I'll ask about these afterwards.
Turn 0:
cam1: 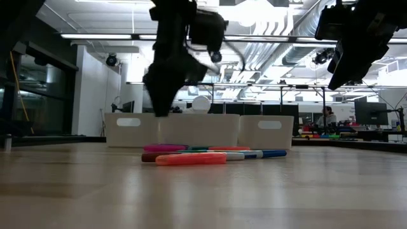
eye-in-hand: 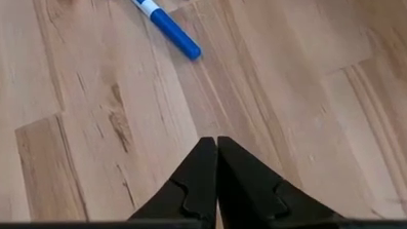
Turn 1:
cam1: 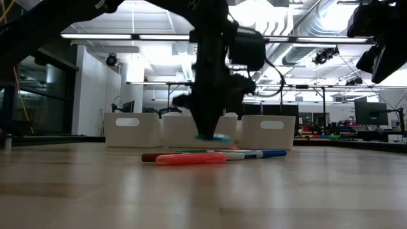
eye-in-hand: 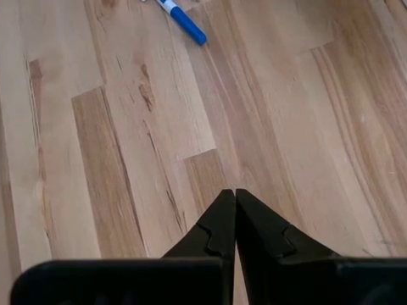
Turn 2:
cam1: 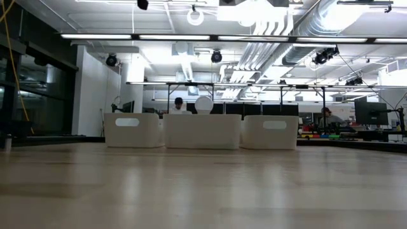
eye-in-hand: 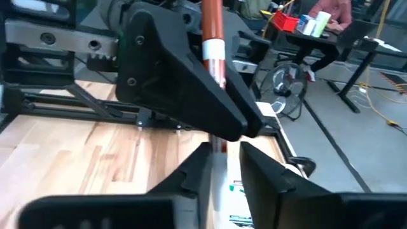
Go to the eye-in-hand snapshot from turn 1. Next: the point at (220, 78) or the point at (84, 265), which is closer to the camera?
the point at (84, 265)
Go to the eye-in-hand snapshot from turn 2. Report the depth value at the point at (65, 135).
501 millimetres
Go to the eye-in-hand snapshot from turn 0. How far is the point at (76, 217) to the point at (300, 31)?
199 millimetres
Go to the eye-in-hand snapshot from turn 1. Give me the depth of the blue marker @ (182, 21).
261 millimetres
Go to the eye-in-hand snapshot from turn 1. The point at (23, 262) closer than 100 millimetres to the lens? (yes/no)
no
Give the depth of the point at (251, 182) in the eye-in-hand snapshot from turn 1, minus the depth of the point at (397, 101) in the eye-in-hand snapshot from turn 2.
-2823 millimetres
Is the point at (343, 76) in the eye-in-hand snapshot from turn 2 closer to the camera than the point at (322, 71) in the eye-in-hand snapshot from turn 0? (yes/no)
no
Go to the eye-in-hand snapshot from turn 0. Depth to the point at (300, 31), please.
229 millimetres
